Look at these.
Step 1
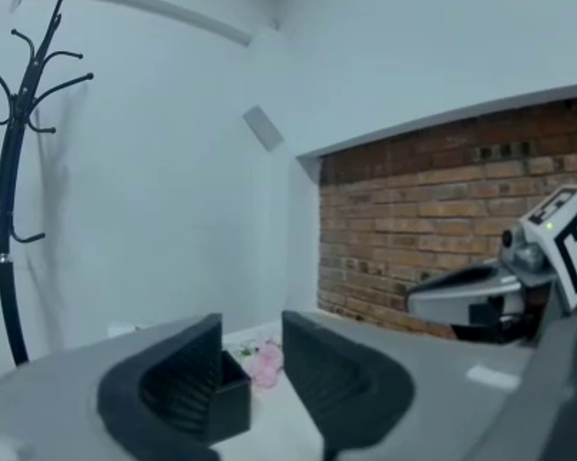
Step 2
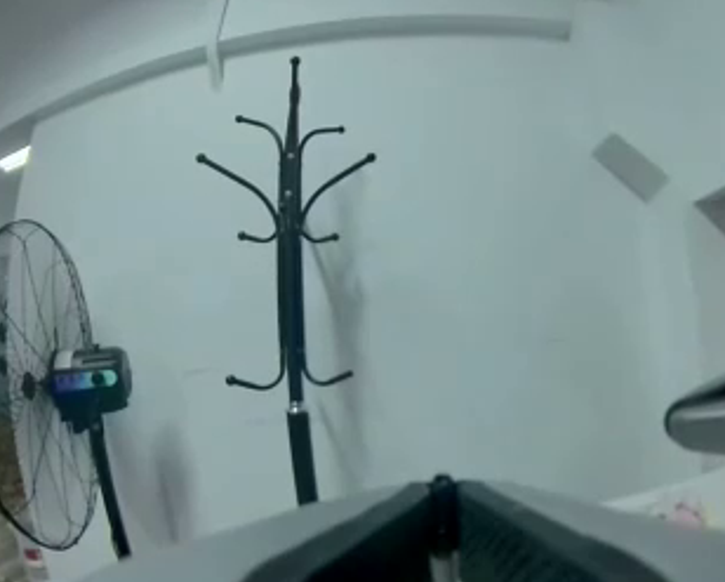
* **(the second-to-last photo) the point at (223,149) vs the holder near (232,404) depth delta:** 25.3in
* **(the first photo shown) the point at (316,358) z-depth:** 3.0in
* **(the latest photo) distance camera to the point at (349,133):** 40.5in
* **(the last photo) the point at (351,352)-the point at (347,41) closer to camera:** the point at (351,352)
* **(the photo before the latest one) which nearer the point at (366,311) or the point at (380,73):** the point at (380,73)
